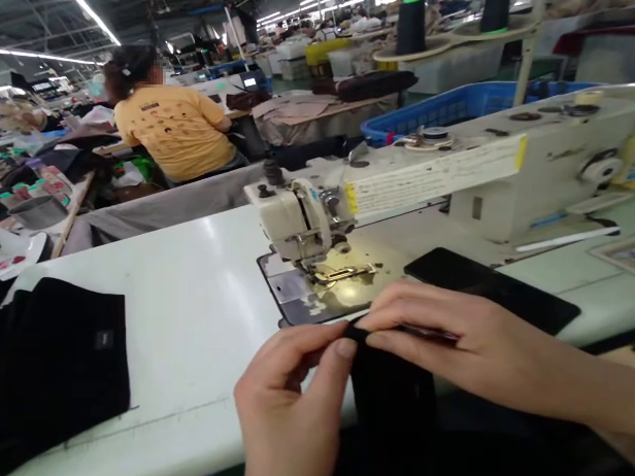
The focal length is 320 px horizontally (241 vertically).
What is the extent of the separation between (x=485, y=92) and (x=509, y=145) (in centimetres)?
137.5

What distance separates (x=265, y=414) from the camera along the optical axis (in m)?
0.210

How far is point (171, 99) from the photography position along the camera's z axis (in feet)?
3.809

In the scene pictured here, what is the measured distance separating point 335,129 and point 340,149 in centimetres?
51.4

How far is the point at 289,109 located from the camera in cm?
143.9

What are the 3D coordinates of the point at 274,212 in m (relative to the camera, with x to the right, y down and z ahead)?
(-0.047, -0.036, 0.332)

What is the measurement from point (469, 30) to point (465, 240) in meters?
0.508

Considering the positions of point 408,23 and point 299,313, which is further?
point 408,23

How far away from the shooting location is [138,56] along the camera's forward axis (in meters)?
1.029

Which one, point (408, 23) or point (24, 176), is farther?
point (24, 176)

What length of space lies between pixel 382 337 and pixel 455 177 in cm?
25.4

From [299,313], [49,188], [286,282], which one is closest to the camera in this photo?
[299,313]

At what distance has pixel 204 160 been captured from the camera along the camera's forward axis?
55.04 inches

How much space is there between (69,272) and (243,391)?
1.897 ft

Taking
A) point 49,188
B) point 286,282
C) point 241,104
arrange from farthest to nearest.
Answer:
point 241,104
point 49,188
point 286,282

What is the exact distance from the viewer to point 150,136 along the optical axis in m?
1.256

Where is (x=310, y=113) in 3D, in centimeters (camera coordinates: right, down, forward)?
(-3.3, -75.3, 138.5)

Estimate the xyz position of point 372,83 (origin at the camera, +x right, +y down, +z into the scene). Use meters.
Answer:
(0.265, -1.009, 1.530)

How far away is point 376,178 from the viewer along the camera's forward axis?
0.343 m

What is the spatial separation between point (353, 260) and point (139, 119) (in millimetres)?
1276

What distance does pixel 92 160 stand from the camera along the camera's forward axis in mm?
1310

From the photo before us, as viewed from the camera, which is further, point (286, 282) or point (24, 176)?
point (24, 176)

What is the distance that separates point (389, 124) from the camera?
125.9cm
